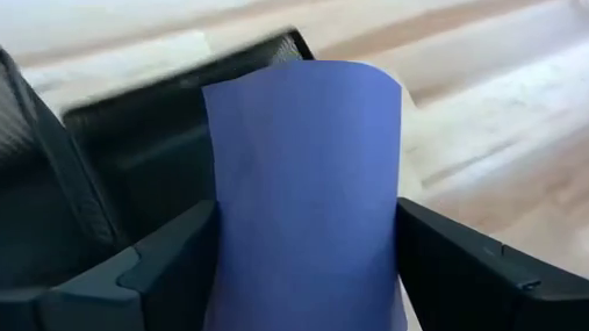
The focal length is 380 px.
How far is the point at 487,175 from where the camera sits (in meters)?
0.257

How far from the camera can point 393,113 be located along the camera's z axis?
0.100 metres

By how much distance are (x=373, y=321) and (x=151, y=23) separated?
0.618ft

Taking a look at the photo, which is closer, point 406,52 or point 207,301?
point 207,301

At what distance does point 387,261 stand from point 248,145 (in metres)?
0.045

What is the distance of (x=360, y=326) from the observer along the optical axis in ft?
0.296

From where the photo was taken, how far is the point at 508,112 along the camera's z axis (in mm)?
278

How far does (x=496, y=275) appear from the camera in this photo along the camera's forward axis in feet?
0.216

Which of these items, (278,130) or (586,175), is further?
(586,175)

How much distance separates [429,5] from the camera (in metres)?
0.278

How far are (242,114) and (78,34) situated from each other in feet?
0.487

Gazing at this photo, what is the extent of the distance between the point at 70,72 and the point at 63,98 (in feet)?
0.046

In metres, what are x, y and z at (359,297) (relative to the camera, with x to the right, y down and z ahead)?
(0.015, 0.031, 0.090)

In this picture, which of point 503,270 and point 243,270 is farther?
point 243,270

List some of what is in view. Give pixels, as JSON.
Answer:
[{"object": "black mesh organizer", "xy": [12, 166]}]

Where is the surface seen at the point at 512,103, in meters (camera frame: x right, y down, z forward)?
(0.160, -0.045, 0.281)

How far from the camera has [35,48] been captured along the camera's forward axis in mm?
178

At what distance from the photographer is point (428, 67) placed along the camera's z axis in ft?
0.862
